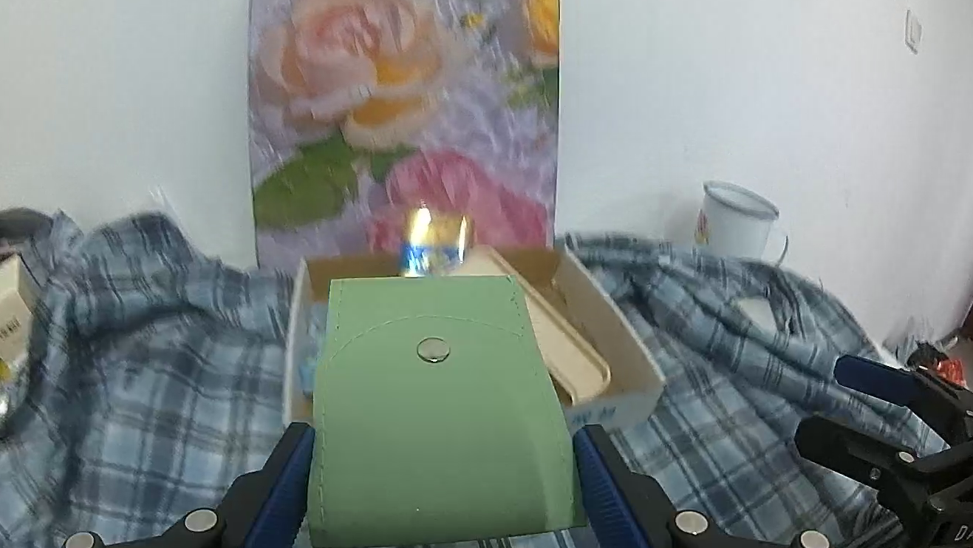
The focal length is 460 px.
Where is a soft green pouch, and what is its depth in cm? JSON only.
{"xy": [431, 447], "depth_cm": 11.1}
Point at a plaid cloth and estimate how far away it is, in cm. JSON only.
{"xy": [148, 398], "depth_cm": 25.1}
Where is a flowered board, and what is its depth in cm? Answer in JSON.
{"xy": [394, 94], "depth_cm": 37.7}
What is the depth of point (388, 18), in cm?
34.9
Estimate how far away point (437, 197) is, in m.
0.42
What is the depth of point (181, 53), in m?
0.34
